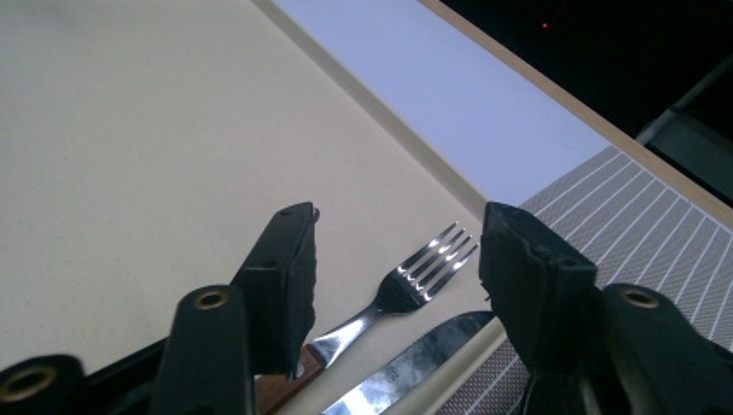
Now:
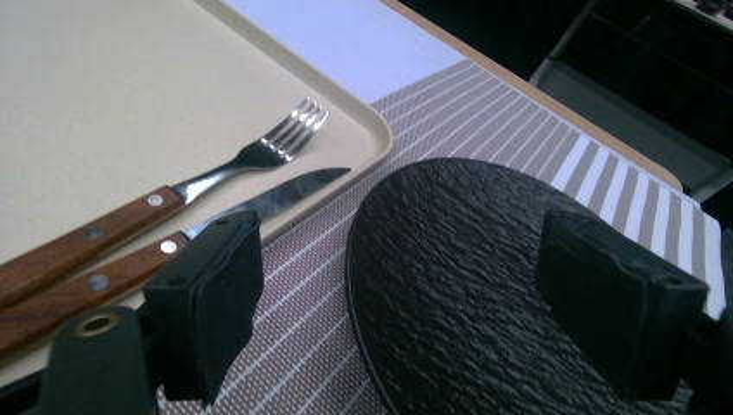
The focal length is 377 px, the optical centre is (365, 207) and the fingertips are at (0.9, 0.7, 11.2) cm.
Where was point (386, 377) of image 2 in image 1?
out of view
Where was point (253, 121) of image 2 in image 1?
[389, 242]
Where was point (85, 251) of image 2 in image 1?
out of view
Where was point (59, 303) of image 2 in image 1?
out of view
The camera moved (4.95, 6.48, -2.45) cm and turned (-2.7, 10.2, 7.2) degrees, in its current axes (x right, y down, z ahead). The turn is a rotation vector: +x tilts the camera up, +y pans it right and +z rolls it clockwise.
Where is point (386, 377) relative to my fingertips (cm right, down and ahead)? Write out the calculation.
Same point in image 1: out of view, so can't triangulate
Depth ≈ 14.0 cm
Right of the camera = (x - centre x) × depth / focal length = (386 - 365) × 14.0 / 377 = 0.8 cm
Down from the camera = (y - centre y) × depth / focal length = (377 - 207) × 14.0 / 377 = 6.3 cm
From the fingertips = (right, down, depth) - fingertips = (0.8, 6.3, 14.0) - (0.9, 0.7, 11.2) = (-0.1, 5.6, 2.8) cm
Is that point where the fingertips would close? no
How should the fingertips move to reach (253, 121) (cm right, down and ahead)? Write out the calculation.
Same point in image 1: (389, 242)
Lens distortion: small
With the camera's turn undone = (389, 242) rotated by (2.7, -10.2, -7.2) degrees = (325, 225)
Parallax in y = 225 - 121 = 104 px
Pixels from centre = 225 - 207 = 18 px
Depth = (focal length × move down - pixels from centre × move ahead) / parallax = (377 × 6.48 - 18 × (-2.45)) / 104 = (2442.96 - (-44.1)) / 104 = 2487.06 / 104 = 23.9 cm
Right of the camera = (x - centre x) × depth / focal length = (253 - 365) × 23.9 / 377 = -7.1 cm
Down from the camera = (y - centre y) × depth / focal length = (121 - 207) × 23.9 / 377 = -5.5 cm
From the fingertips = (right, down, depth) - fingertips = (-7.1, -5.5, 23.9) - (0.9, 0.7, 11.2) = (-8.0, -6.2, 12.7) cm
Is that point where the fingertips would close? no
